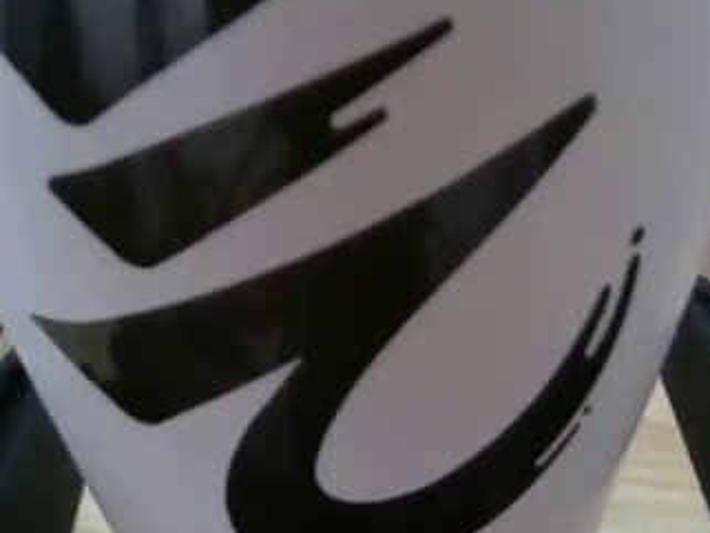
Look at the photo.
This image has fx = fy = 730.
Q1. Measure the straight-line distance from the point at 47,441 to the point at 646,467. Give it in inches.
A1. 7.3

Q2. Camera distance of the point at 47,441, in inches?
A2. 3.5

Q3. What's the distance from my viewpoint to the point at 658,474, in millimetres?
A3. 213

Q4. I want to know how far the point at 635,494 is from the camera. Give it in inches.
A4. 8.2

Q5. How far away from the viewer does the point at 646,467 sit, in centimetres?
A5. 21.6

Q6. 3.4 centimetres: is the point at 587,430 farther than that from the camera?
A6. yep

